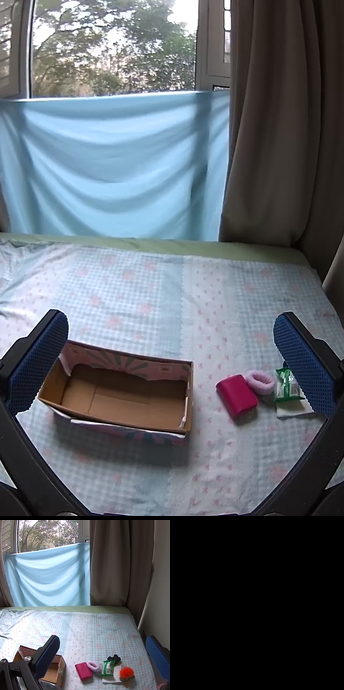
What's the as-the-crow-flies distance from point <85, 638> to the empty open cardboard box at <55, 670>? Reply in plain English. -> As the crow flies, point <85, 638> to the empty open cardboard box at <55, 670> is 31.6 cm.
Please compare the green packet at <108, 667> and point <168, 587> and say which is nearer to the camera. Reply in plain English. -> Of the green packet at <108, 667> and point <168, 587>, the lower depth value goes to the green packet at <108, 667>.
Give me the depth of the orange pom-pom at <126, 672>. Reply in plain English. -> The distance between the lens and the orange pom-pom at <126, 672> is 38.4 cm.
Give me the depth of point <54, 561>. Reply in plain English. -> From the viewpoint of this photo, point <54, 561> is 105.5 cm away.
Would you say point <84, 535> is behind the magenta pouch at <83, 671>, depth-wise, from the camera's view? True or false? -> true
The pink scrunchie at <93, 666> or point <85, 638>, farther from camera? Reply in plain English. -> Seen from the camera, of the pink scrunchie at <93, 666> and point <85, 638> the further one is point <85, 638>.
